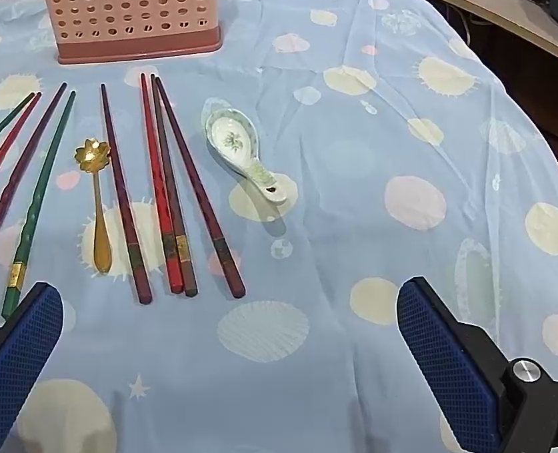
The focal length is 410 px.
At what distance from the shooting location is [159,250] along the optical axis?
0.814 ft

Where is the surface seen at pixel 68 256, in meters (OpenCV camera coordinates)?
(-0.131, 0.022, 0.236)

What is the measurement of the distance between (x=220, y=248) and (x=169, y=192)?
0.191ft

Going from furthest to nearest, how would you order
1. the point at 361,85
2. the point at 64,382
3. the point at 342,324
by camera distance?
the point at 361,85 → the point at 342,324 → the point at 64,382

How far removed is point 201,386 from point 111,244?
4.28 inches

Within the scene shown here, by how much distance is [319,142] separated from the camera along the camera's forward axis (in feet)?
1.039

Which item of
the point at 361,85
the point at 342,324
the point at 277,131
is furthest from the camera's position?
the point at 361,85

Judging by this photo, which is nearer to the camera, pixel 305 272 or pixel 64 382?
pixel 64 382

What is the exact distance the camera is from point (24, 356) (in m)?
0.082

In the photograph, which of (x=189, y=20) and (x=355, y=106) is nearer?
(x=355, y=106)

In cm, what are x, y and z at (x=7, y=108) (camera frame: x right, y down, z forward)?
(-26.3, -10.8, 32.6)

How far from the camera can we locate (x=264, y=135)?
319 millimetres

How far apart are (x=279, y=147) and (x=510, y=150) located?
20.4 centimetres

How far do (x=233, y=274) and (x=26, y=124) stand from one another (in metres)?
0.245

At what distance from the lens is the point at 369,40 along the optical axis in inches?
16.75

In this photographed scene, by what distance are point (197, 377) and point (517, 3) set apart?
2.519 feet

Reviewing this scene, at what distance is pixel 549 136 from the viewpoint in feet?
2.205

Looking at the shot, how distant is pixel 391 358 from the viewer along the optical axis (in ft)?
0.687

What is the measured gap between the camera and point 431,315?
0.319ft

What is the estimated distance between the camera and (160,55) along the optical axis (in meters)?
0.392

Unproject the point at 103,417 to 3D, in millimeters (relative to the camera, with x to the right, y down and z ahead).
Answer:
(-83, 98, 177)

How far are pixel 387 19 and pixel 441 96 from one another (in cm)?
16.3

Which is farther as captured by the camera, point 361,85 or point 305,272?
point 361,85
